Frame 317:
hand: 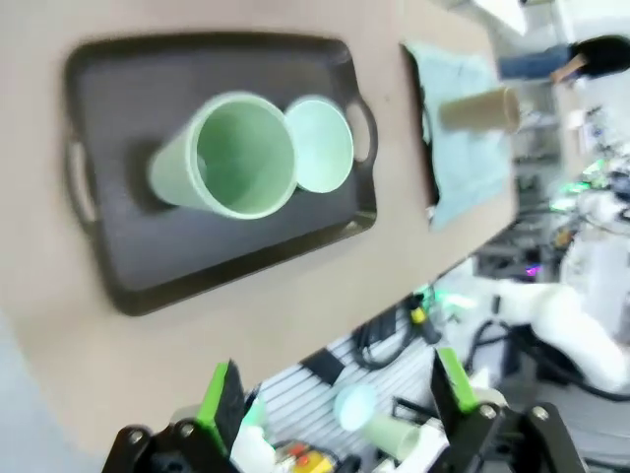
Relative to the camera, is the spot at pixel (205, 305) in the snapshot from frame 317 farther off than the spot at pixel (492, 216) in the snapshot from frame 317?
No.

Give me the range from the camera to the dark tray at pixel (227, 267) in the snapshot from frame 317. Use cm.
40.3 cm.

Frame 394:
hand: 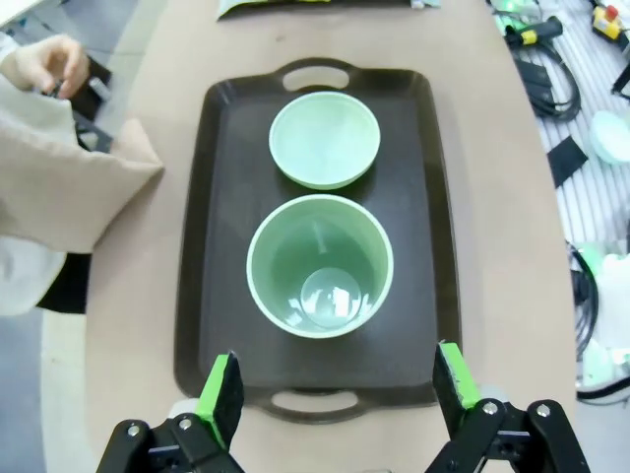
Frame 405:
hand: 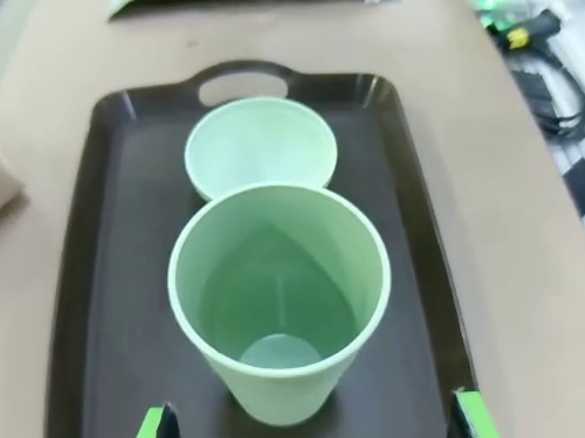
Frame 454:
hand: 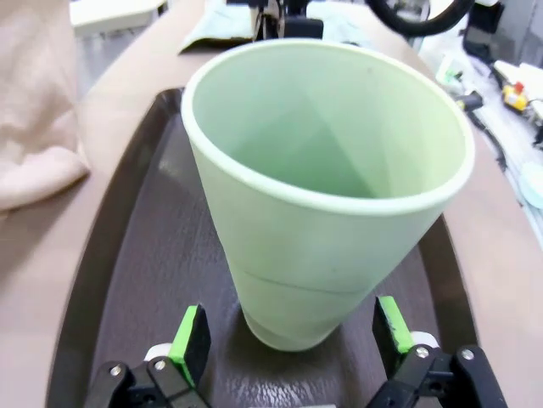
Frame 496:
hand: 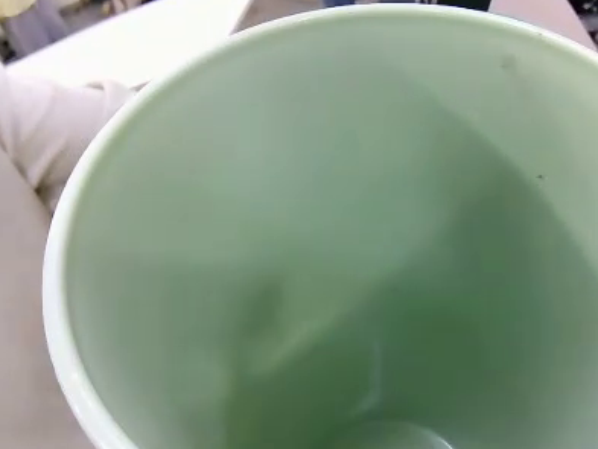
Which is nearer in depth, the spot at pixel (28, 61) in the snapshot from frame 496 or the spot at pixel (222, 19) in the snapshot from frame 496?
I'd say the spot at pixel (222, 19) in the snapshot from frame 496.

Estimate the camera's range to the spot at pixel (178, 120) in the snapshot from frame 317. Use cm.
Close to 35.6 cm.

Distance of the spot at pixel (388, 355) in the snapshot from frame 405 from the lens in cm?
33.7 cm or so.

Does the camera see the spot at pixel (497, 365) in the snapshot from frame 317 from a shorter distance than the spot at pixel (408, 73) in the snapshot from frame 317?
No.

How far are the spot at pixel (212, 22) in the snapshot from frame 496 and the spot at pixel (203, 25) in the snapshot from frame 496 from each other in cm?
About 2.7 cm.

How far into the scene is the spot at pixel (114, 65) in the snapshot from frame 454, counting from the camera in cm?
It's roughly 45.9 cm from the lens.

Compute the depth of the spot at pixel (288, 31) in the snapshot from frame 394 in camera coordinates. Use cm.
48.1 cm.

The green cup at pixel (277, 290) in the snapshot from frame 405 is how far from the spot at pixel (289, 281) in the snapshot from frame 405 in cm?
Straight line: 1.4 cm.

